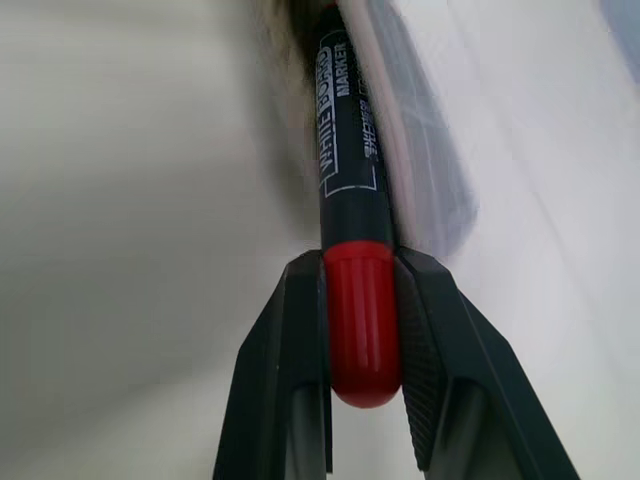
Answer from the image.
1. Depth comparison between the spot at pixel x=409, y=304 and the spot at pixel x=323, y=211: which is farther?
Between the spot at pixel x=323, y=211 and the spot at pixel x=409, y=304, the one that lies farther from the camera is the spot at pixel x=323, y=211.
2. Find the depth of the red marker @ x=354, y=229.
The red marker @ x=354, y=229 lies at roughly 8.9 cm from the camera.
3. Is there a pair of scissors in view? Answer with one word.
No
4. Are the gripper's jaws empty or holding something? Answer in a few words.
Holding something.
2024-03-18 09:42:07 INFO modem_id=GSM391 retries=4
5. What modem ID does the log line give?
The modem ID in the log line is GSM391.
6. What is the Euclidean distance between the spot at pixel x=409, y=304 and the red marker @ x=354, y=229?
The real-world distance between the spot at pixel x=409, y=304 and the red marker @ x=354, y=229 is approximately 2.2 cm.
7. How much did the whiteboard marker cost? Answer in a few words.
Can't tell from the photo.
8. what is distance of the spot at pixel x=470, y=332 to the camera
In this image, the depth of the spot at pixel x=470, y=332 is roughly 6.4 cm.
